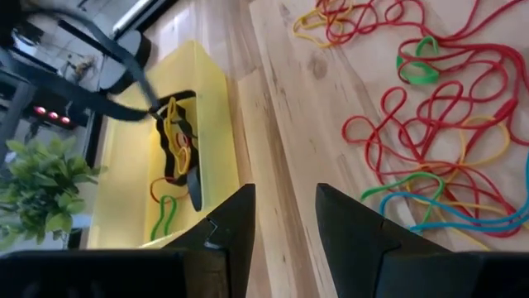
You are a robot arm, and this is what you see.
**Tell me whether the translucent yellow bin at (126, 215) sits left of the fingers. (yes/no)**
Yes

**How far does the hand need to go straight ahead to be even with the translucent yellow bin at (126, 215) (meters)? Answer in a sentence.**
For the fingertips to be even with the translucent yellow bin at (126, 215), the arm must advance 0.209 m.

